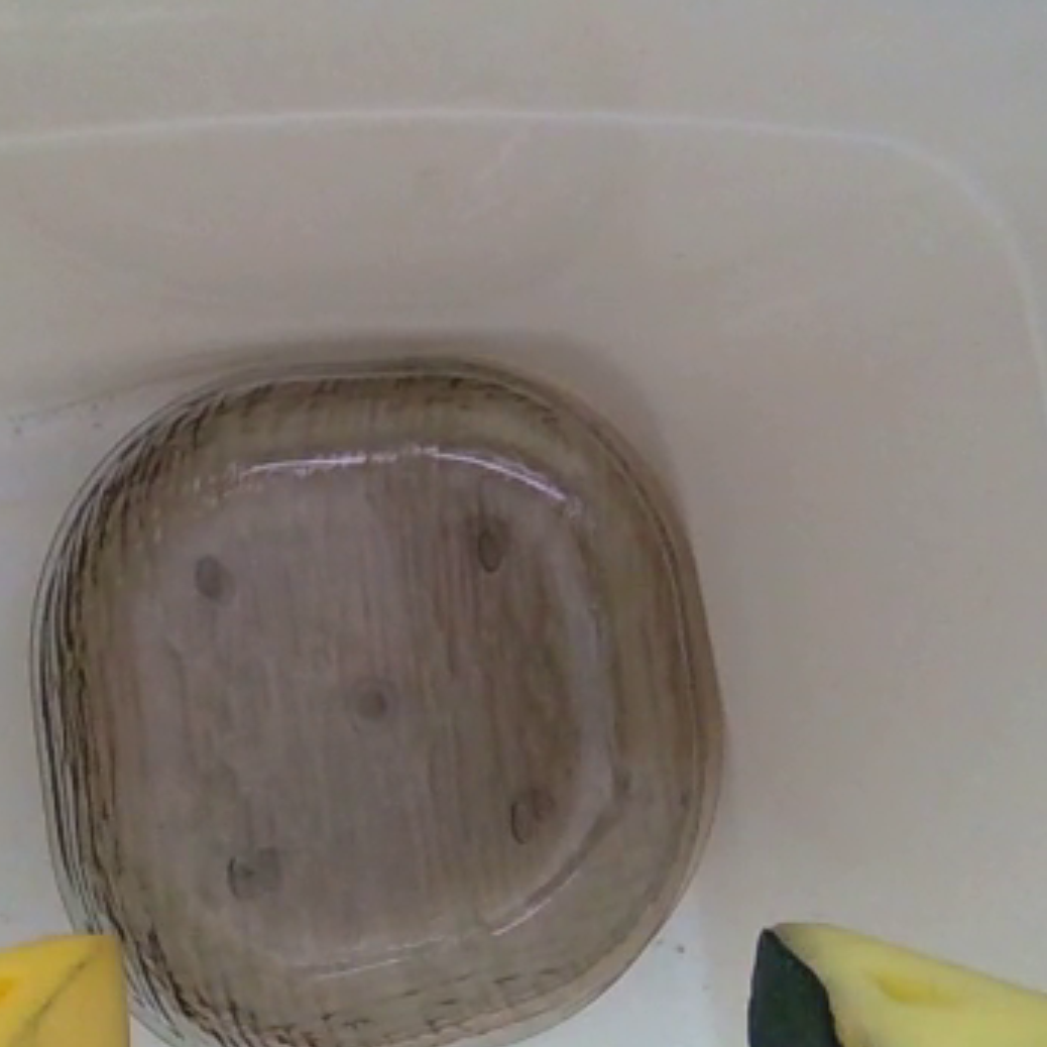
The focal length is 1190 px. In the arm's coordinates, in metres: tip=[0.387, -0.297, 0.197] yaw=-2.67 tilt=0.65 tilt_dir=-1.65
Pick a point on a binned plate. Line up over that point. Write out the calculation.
Binned plate: pixel (370, 700)
Spot straight below the gripper: (145, 786)
Gap right in the picture ~ 0.050 m
Gap up in the picture ~ 0.017 m
Picture right, in the arm's axes = (cos(yaw), sin(yaw)) = (cos(-2.67), sin(-2.67)) = (-0.891, -0.454)
Picture up, in the arm's axes = (-sin(yaw), cos(yaw)) = (0.454, -0.891)
Move = gap right * picture right + gap up * picture up = 0.050 * (-0.891, -0.454) + 0.017 * (0.454, -0.891) = (-0.037, -0.038) m
Target = tip + move = (0.387, -0.297) + (-0.037, -0.038) = (0.350, -0.335) m
Length of the move = sqrt((-0.037)**2 + (-0.038)**2) = 0.053 m
Lined up before moving (within 0.02 m)? 0.053 >= 0.02, so no
